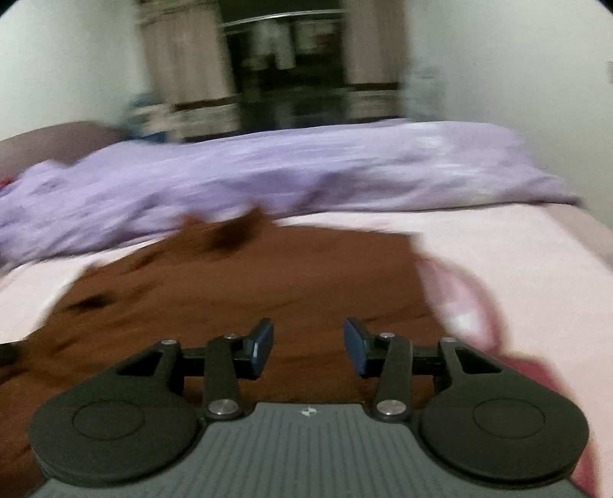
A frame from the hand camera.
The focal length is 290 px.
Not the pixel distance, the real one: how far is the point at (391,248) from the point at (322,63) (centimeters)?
About 310.3cm, straight-line.
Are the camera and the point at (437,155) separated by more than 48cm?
yep
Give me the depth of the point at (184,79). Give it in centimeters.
Roughly 194.8cm.
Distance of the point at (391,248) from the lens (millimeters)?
It's roughly 327mm from the lens.
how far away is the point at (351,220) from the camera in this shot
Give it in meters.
I'd say 0.462m.
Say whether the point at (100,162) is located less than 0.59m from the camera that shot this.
nope
